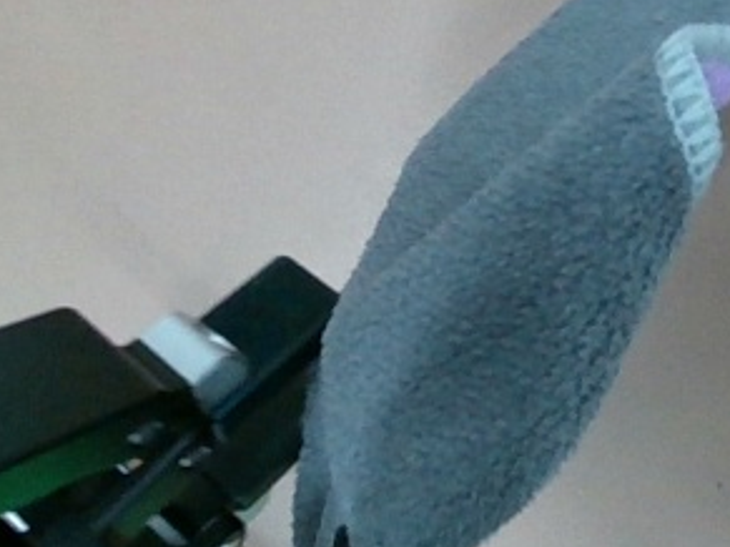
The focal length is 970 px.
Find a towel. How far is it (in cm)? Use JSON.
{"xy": [497, 292], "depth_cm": 14.0}
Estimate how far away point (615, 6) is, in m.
0.192
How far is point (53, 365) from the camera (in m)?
0.204
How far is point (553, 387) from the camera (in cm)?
13.7
